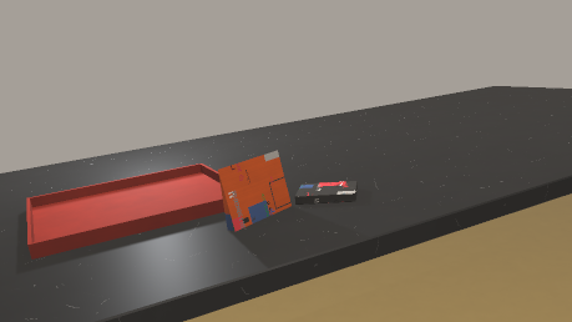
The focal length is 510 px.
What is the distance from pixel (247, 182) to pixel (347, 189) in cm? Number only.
16

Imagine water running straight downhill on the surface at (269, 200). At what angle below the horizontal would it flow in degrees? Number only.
80

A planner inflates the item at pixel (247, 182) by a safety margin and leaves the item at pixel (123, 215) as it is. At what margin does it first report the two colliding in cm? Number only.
4

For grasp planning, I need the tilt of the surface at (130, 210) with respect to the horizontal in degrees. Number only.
0

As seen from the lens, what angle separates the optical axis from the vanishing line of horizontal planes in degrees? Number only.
13

